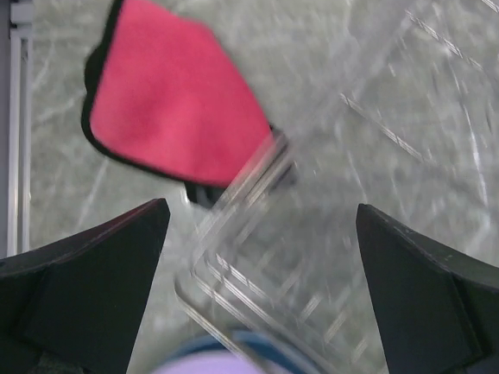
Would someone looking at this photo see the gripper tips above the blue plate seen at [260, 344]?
yes
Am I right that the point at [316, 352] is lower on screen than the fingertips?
yes
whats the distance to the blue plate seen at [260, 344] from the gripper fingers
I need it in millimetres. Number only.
210
